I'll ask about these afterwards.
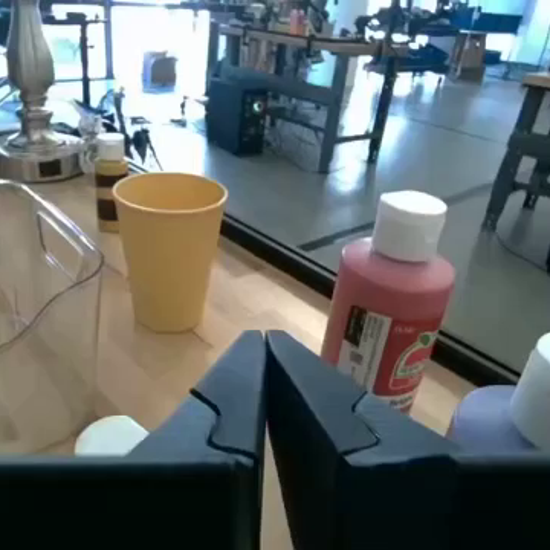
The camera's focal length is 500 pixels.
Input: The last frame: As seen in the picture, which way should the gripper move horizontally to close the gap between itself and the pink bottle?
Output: Right
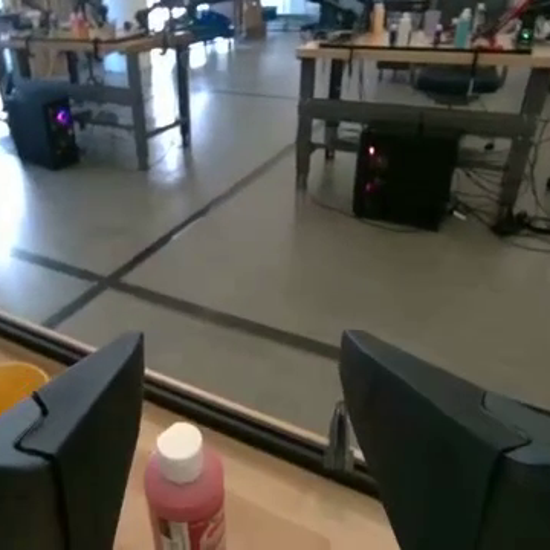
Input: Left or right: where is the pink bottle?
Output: Left
